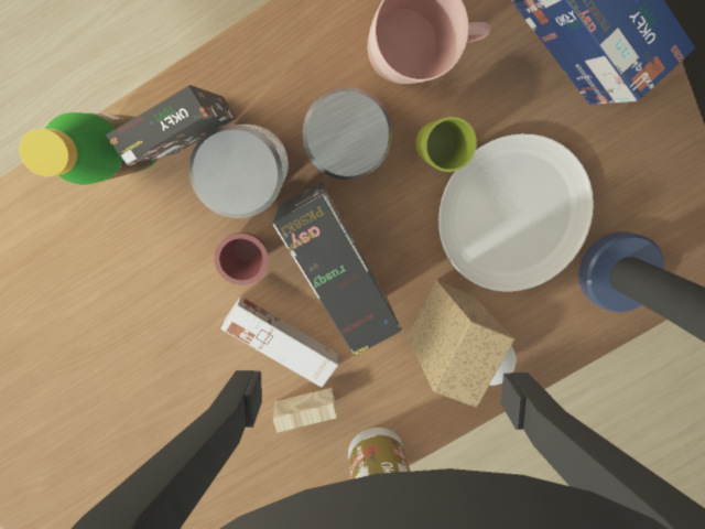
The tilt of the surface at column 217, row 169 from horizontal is 0 degrees.
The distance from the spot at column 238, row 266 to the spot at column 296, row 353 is 4.3 in.
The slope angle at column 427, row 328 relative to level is 90 degrees.
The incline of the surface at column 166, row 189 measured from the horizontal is 0 degrees.
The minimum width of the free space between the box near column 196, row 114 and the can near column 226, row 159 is 0.2 in.
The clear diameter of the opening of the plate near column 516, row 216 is 6.5 in.
